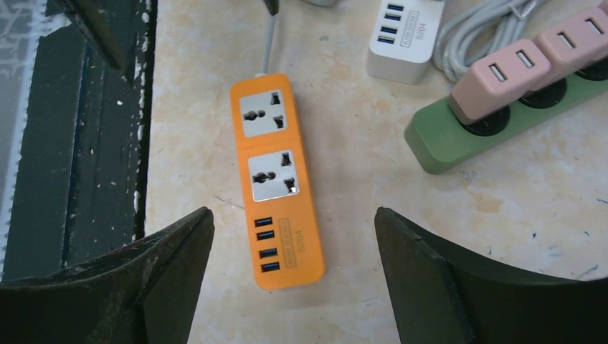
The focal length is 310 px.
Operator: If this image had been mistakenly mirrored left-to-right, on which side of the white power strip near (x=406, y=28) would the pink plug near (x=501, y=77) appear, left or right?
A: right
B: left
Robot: B
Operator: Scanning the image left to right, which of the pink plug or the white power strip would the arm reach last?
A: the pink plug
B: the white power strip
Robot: A
